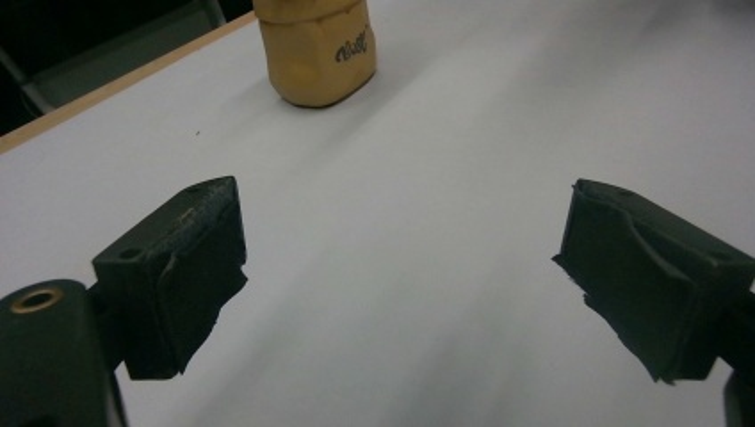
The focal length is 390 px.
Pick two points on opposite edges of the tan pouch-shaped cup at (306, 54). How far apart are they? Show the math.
Actual size ~ 7.8 cm
Edges: (266, 54), (374, 54)
Size in pixels = 374 - 266 = 108 px
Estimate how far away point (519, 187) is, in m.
0.198
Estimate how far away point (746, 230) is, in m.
0.161
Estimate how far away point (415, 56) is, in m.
0.320
